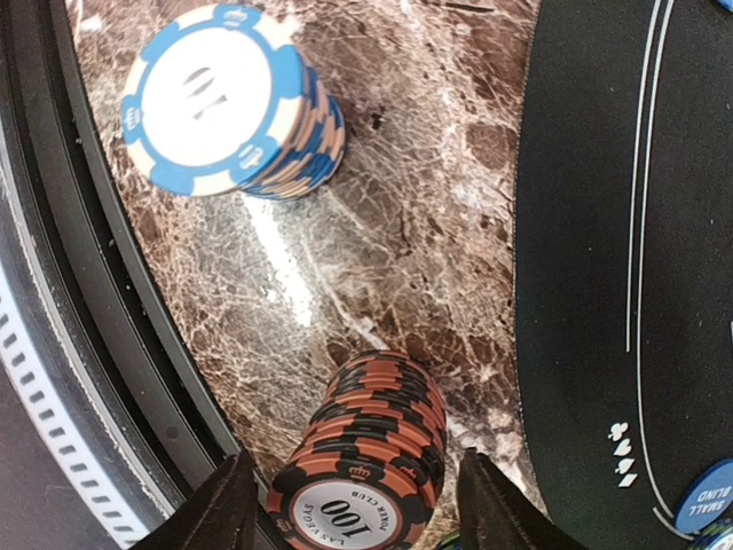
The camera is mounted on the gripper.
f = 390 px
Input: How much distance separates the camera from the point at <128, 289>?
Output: about 5.4 inches
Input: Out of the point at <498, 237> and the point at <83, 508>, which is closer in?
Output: the point at <498, 237>
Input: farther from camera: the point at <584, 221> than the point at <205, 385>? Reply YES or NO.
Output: NO
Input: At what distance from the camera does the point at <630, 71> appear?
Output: about 4.0 inches
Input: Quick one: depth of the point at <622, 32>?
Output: about 3.9 inches
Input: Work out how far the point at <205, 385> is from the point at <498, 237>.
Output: about 4.7 inches
